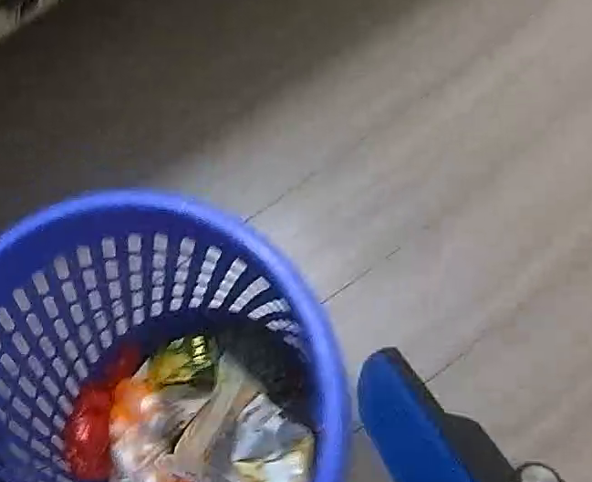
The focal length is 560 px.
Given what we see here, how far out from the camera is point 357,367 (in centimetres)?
50.6

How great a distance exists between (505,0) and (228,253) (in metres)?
0.53

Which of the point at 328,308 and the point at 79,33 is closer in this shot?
the point at 328,308

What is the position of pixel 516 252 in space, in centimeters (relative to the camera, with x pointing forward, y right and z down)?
(51.9, 21.9, 1.3)

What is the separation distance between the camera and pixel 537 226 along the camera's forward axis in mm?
524

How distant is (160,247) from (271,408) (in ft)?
0.42

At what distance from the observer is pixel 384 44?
626 millimetres

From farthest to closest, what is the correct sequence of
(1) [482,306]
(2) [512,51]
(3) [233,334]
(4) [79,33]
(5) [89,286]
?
1. (4) [79,33]
2. (2) [512,51]
3. (1) [482,306]
4. (3) [233,334]
5. (5) [89,286]

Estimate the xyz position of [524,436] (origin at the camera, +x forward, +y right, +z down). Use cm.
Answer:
(45.9, 21.8, 17.2)

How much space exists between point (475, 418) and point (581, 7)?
19.55 inches

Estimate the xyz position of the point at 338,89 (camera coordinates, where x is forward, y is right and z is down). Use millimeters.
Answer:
(613, 53, -165)

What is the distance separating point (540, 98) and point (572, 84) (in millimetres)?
49

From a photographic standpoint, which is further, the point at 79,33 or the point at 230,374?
the point at 79,33

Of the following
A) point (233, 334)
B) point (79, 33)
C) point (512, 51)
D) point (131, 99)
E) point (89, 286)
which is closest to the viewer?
point (89, 286)

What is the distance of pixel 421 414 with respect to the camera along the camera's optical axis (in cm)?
9.9

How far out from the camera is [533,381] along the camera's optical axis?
18.72 inches

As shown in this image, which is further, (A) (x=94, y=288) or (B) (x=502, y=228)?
(B) (x=502, y=228)

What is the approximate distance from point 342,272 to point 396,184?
0.343ft

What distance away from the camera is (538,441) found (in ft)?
1.49

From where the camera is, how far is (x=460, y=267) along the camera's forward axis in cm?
52.3

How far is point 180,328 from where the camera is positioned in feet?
1.54

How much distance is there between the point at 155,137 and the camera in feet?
2.06

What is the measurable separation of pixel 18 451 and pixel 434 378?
0.35 metres
